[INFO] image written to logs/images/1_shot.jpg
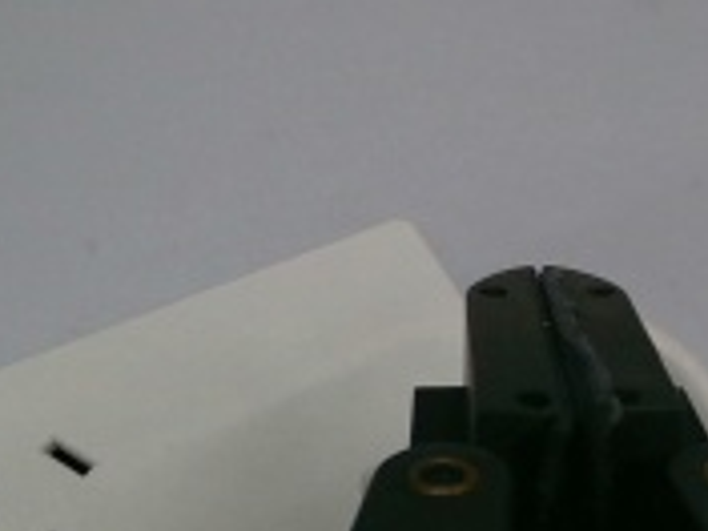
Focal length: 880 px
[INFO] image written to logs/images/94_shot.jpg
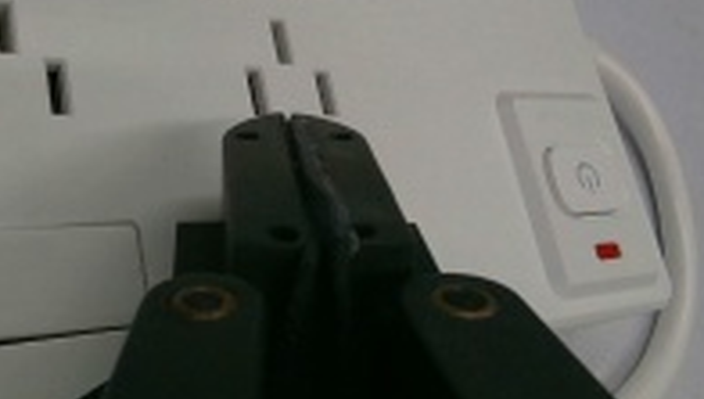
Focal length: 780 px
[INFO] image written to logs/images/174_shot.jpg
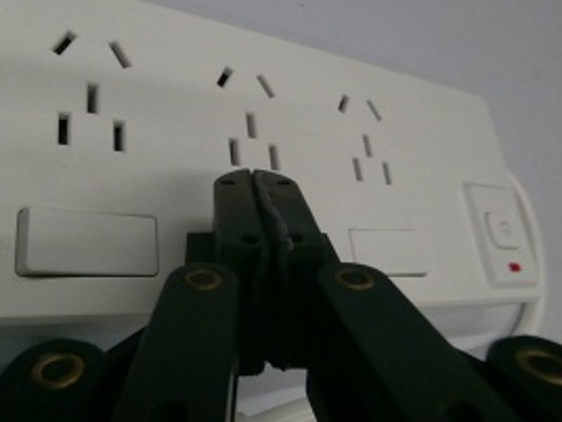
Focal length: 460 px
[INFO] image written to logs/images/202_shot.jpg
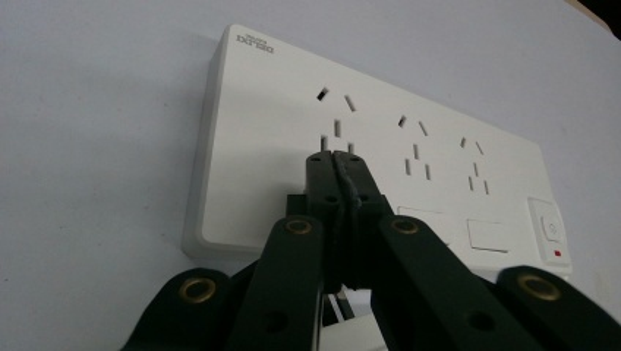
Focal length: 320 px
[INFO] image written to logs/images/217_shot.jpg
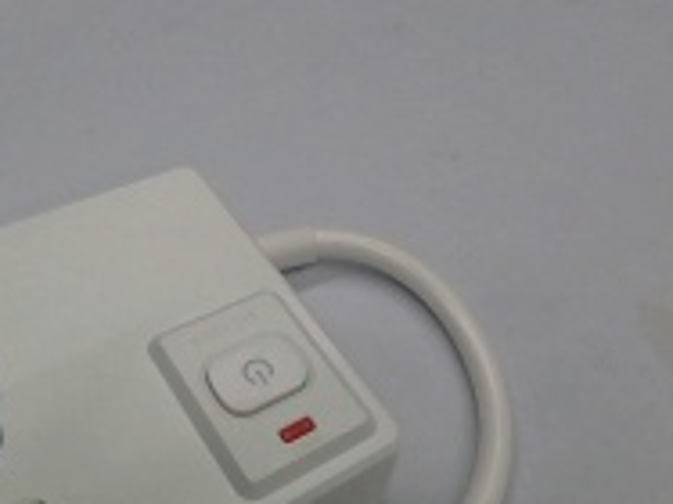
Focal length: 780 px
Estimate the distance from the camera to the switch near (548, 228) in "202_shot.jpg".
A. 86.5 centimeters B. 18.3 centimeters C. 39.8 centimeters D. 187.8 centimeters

B.

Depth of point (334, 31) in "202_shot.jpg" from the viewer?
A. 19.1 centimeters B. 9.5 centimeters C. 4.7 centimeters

A.

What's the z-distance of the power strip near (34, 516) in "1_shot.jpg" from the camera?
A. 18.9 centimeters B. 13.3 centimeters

B.

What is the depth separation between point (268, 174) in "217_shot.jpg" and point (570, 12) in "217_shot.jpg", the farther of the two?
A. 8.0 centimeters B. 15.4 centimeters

A.

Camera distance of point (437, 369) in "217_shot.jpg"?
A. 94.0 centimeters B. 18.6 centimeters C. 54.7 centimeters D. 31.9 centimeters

B.

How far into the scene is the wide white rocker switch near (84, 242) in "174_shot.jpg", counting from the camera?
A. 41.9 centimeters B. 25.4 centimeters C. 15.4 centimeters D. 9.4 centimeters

D.

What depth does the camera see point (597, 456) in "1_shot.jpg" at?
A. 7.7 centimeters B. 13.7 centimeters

A.

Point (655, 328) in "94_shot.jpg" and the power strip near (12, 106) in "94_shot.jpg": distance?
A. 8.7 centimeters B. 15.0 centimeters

B.

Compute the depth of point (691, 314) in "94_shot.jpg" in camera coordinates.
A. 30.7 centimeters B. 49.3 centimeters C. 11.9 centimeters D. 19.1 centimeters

D.

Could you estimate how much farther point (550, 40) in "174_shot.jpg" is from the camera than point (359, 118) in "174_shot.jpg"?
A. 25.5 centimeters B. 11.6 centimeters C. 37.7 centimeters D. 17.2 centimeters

D.

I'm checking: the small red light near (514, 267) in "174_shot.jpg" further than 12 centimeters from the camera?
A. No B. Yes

B.

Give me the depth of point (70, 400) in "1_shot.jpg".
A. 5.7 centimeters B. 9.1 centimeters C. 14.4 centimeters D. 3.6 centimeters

C.

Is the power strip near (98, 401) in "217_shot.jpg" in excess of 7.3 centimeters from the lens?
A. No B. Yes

B.

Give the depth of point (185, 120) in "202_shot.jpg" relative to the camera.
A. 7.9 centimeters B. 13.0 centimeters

B.

